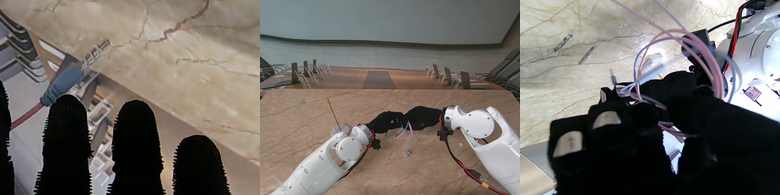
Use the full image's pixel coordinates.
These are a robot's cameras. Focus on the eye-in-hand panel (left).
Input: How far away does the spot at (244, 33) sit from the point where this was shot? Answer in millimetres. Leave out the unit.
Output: 253
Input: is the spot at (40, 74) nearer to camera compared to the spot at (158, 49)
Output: No
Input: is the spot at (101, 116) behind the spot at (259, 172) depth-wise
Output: Yes
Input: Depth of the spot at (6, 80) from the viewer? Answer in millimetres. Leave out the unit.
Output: 780
